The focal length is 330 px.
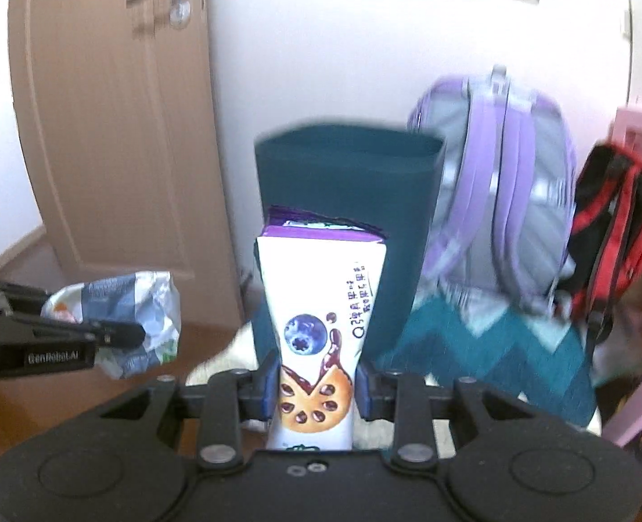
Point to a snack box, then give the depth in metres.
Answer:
(320, 315), 0.115 metres

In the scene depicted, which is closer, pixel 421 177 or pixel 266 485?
pixel 266 485

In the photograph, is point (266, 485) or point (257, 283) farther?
point (257, 283)

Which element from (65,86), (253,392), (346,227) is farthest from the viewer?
(65,86)

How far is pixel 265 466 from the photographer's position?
5.3 centimetres

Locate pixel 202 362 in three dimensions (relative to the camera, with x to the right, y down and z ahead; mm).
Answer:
(-359, 305, 944)

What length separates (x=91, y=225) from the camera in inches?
35.77

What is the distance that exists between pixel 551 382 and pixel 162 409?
21.39 inches

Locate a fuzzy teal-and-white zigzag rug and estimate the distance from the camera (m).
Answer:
[496,351], 0.474 m

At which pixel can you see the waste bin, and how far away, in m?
[347, 189], 0.334 m

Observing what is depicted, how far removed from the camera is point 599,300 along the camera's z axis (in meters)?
0.432

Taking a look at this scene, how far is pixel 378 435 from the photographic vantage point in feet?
1.464

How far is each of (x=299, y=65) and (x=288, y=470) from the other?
0.824m

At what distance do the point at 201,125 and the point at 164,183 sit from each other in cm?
19.5

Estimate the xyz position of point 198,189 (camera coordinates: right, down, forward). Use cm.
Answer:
(-31.0, -18.4, 80.3)

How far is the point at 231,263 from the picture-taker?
0.936 meters

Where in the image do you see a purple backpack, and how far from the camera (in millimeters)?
[500, 162], 535 millimeters

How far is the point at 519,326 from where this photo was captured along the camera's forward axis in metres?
0.515

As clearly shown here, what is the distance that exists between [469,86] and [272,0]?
0.498 metres

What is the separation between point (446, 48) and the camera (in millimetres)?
577

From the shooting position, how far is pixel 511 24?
491mm
